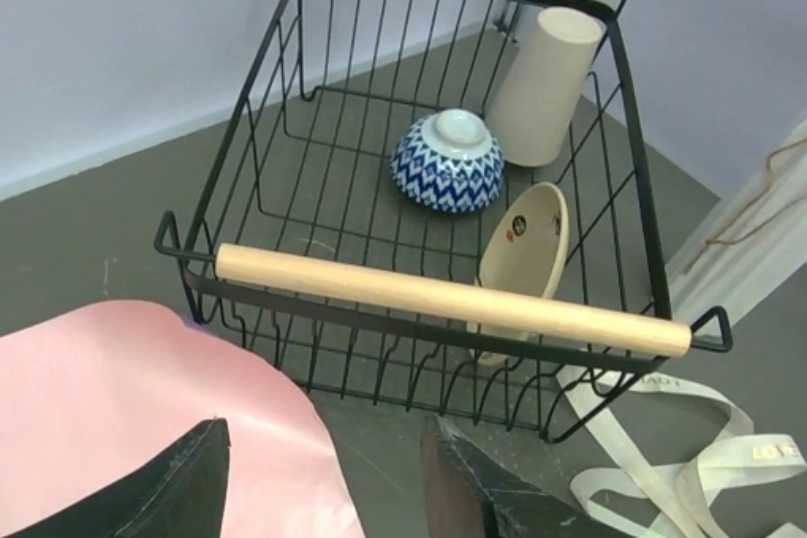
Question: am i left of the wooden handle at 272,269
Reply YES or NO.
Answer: NO.

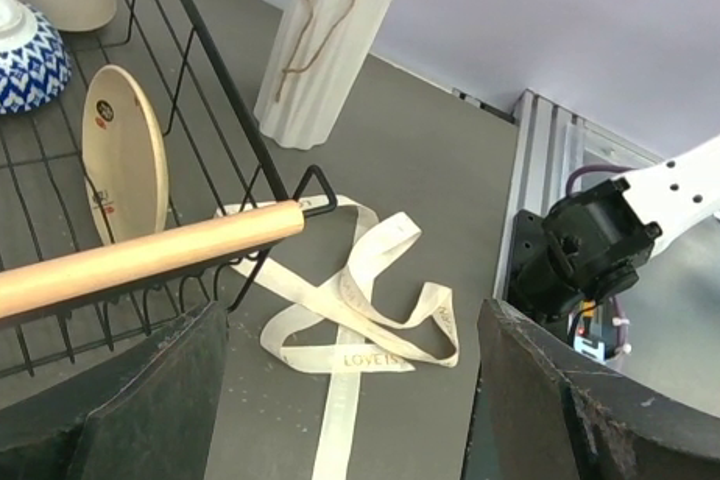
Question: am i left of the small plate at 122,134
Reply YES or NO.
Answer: NO.

